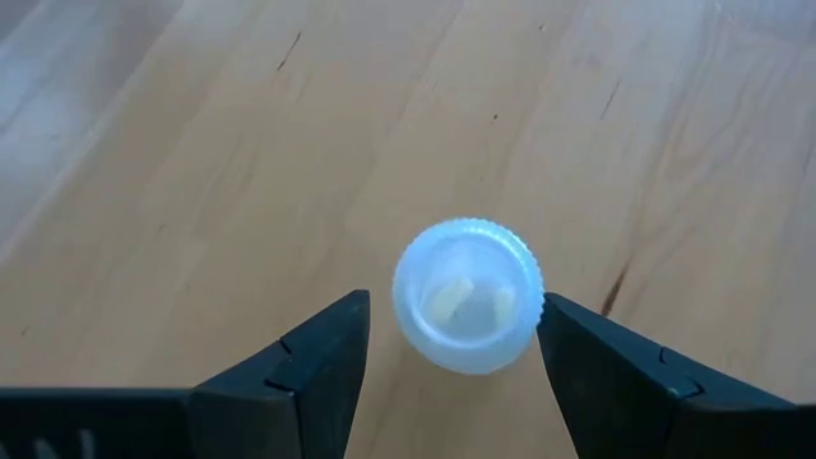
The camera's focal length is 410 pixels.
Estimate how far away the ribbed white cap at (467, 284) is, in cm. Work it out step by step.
Physical span: about 3.7 cm
Opposite edges: (467, 218), (467, 374)
Span in pixels = 374 - 218 = 156 px
Distance = focal length * physical span / span in pixels = 410 * 3.7 / 156 = 9.7 cm
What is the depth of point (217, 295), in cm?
15.9
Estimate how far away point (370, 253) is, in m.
0.15
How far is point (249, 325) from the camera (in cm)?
15.3
